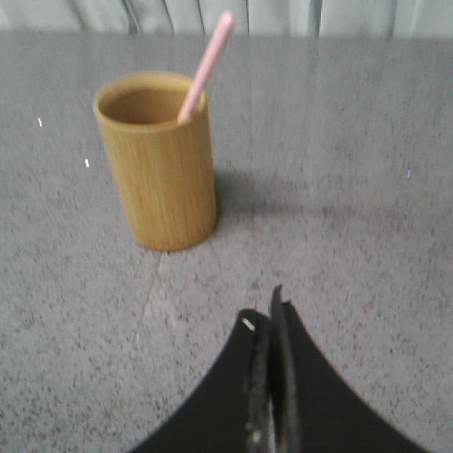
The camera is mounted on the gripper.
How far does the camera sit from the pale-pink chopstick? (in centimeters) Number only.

27.4

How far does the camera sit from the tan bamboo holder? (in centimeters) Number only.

33.2

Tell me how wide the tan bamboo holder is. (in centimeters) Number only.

7.6

